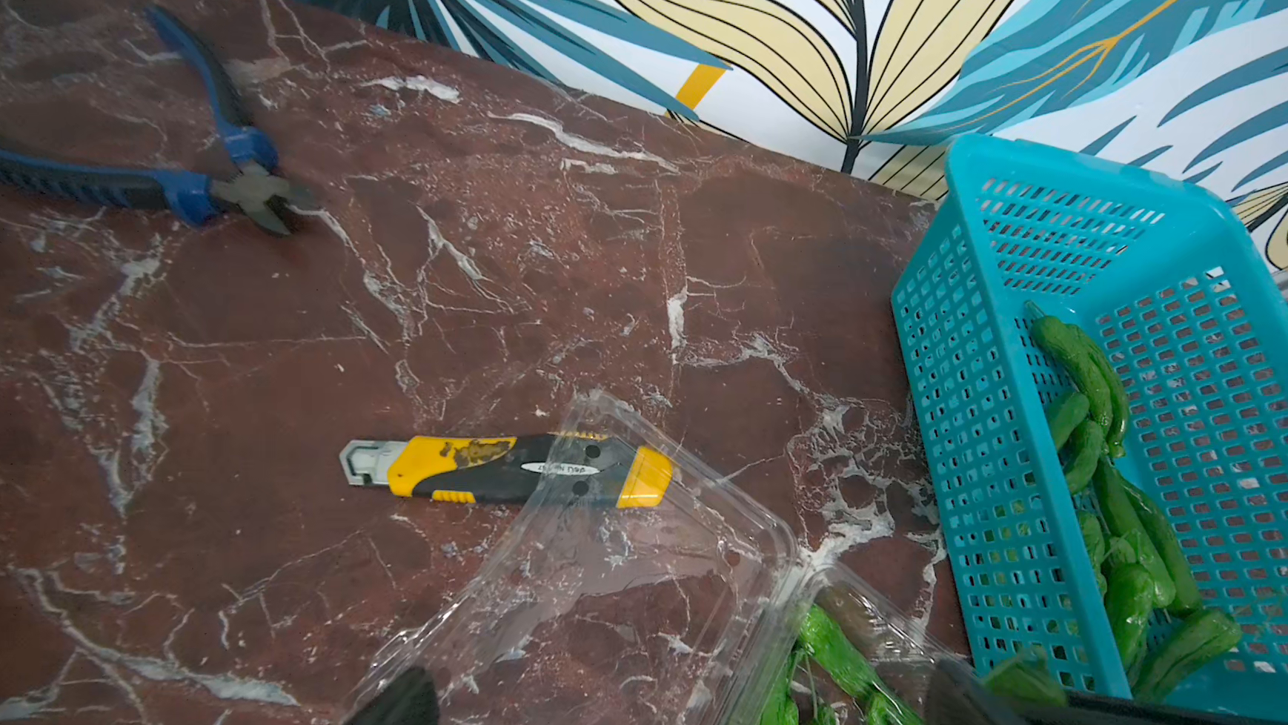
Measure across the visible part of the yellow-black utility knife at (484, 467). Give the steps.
True span ≈ 16.0 cm
Opposite edges: (341, 464), (672, 473)
Apparent span = √((672 − 341)² + (473 − 464)²) = 331 px
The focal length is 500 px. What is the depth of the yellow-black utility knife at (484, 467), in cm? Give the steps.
Depth = focal length × true span ÷ apparent span = 500 × 16.0 ÷ 331 = 24.2 cm
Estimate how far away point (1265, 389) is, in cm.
33.6
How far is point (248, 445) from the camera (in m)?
0.23
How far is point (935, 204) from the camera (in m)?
0.44
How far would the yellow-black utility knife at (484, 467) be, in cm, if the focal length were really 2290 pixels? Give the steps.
Depth = focal length × true span ÷ apparent span = 2290 × 16.0 ÷ 331 = 110.7 cm
